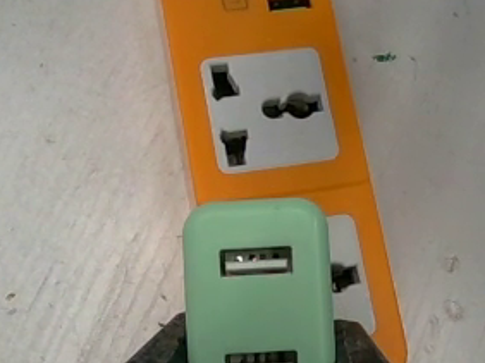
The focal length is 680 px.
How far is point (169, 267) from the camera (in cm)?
20.5
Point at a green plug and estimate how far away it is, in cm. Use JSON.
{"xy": [260, 313], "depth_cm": 11.6}
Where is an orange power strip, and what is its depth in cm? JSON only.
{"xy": [267, 114], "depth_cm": 19.2}
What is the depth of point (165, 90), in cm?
21.6
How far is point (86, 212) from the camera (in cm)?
20.5
